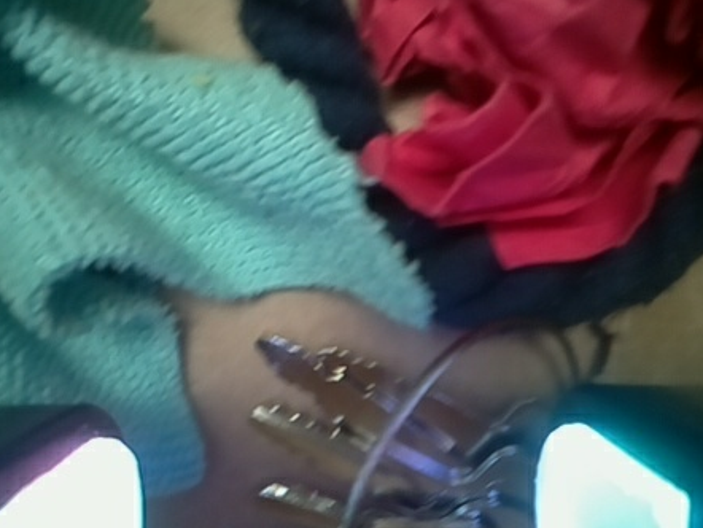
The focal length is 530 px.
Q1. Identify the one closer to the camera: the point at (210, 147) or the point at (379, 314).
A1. Closer: the point at (210, 147)

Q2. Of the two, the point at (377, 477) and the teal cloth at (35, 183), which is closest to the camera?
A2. The teal cloth, by the look of it.

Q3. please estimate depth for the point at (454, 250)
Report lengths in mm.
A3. It's about 70 mm away.

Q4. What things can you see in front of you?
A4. I can see a textured teal cloth, a crumpled red cloth, some dark navy fabric, several shiny silver metal objects and a thin curved cord or wire.

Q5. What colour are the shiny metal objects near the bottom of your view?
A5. They are silver.

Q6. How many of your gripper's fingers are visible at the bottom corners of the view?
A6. Two of my gripper's fingers are visible, one in each bottom corner.

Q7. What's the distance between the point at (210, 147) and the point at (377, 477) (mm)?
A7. Straight line: 60 mm.

